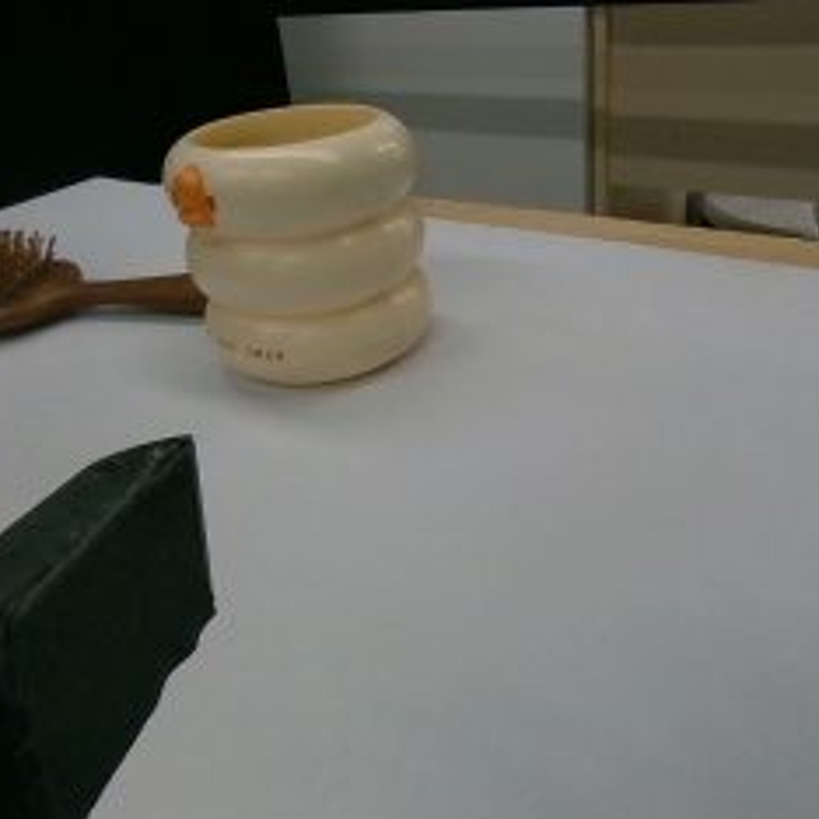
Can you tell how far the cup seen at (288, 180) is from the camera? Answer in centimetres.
27.8 cm

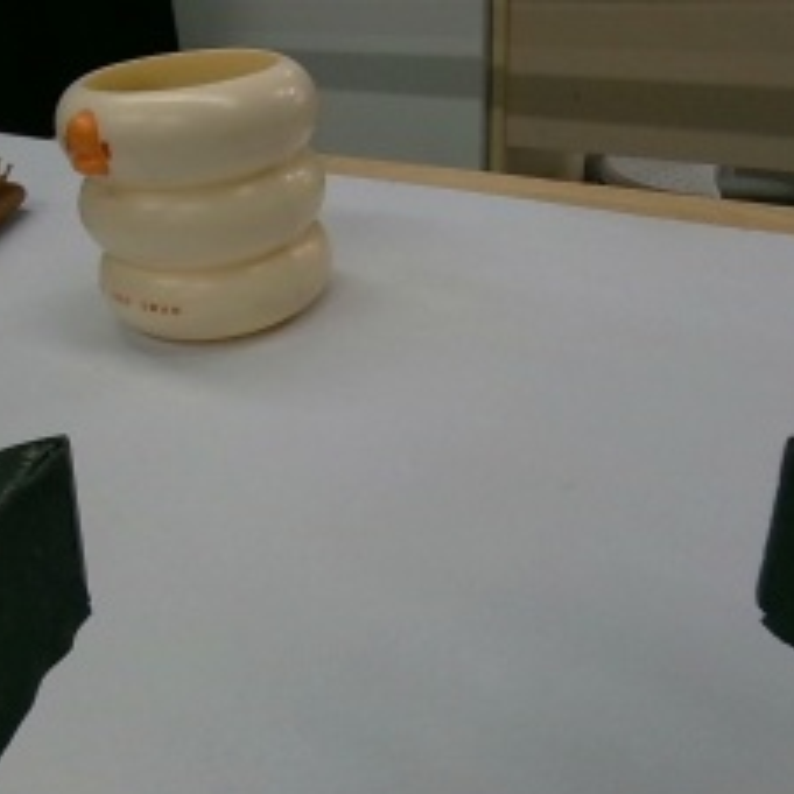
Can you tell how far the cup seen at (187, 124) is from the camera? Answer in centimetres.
26.6 cm

